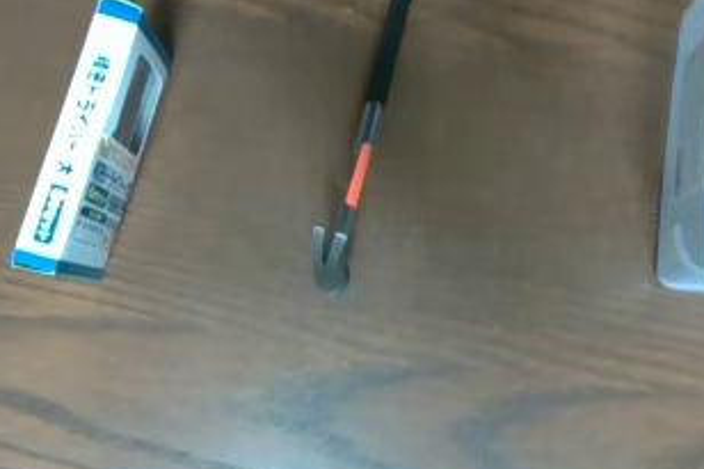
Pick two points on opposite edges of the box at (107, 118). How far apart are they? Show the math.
Physical size ≈ 13.0 cm
Edge pixels: (54, 275), (143, 13)
Apparent size = √((143 - 54)² + (275 - 13)²) = 277 px
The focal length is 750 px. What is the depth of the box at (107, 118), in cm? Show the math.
Distance from the camera = focal length · physical size / apparent size = 750 · 13.0 / 277 = 35.2 cm
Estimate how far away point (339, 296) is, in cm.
40.6
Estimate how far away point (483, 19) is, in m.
0.43
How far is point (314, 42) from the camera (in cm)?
42.8
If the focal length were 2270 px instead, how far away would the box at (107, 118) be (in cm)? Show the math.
Distance from the camera = focal length · physical size / apparent size = 2270 · 13.0 / 277 = 106.5 cm
